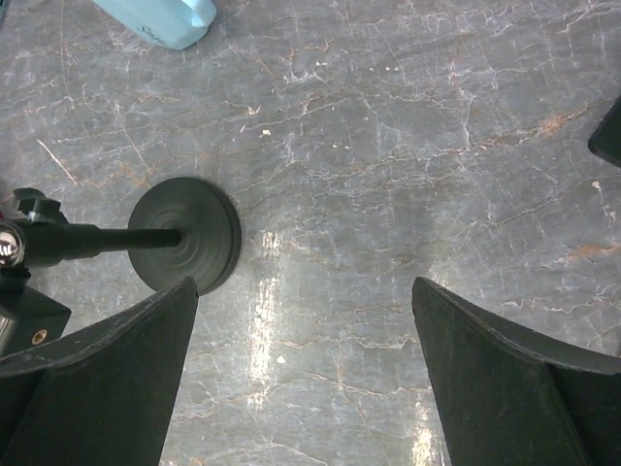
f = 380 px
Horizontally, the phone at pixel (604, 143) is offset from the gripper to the right.
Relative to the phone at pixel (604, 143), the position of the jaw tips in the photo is lower.
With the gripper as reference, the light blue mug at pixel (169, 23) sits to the left.
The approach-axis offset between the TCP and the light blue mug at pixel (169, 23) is 9.8 in.
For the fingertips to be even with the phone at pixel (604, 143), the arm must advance 5.8 in.
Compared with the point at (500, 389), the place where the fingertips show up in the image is higher.
